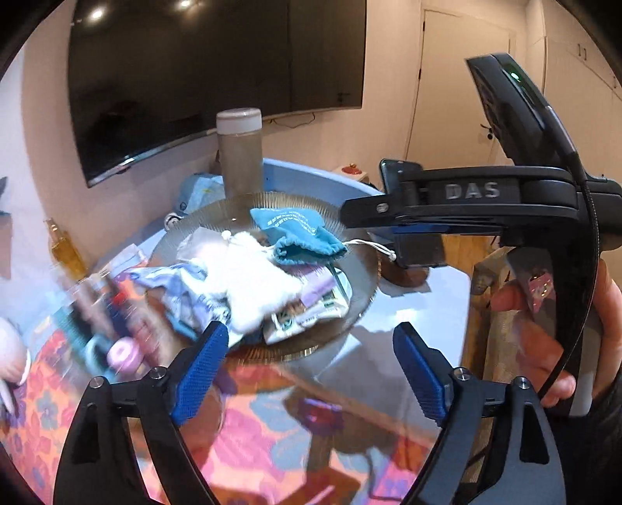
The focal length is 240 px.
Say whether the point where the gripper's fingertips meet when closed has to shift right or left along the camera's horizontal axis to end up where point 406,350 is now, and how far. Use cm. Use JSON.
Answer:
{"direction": "right", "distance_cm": 4.4}

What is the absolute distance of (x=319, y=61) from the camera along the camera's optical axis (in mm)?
509

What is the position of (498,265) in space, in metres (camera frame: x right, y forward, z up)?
(1.085, 1.051, -0.040)

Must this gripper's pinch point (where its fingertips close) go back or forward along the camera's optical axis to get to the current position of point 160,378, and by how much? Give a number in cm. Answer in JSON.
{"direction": "back", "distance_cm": 6.4}

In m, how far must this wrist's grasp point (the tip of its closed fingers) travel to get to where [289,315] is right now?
0.111

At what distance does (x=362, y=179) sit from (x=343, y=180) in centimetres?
75.2

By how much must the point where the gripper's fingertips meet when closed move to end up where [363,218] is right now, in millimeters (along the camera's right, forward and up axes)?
(34, 12, 59)

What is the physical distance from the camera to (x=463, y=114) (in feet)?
5.236

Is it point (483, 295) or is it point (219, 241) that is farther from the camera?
point (483, 295)

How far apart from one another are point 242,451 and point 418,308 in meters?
0.278

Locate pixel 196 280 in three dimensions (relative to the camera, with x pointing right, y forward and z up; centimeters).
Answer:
(-10.2, 20.0, -1.9)

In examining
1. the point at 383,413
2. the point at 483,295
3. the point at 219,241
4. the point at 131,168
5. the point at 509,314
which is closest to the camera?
the point at 383,413

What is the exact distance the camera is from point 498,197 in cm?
7.2

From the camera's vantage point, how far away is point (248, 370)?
222mm

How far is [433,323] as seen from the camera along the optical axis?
0.282 meters

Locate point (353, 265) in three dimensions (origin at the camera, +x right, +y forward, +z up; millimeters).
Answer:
(55, 289, -9)

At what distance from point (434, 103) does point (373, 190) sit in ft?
7.228

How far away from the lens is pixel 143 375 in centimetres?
10.3

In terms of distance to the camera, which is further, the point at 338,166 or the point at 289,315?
the point at 338,166

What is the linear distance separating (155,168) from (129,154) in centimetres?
14.9

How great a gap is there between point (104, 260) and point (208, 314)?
337 millimetres

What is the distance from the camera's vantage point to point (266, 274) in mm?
220

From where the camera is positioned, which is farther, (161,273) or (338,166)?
(338,166)

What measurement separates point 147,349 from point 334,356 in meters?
0.195

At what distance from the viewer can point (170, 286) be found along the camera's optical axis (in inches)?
7.64

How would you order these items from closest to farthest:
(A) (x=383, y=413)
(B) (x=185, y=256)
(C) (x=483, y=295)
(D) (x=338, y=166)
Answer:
(A) (x=383, y=413)
(B) (x=185, y=256)
(D) (x=338, y=166)
(C) (x=483, y=295)

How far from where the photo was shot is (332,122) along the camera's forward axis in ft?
2.928
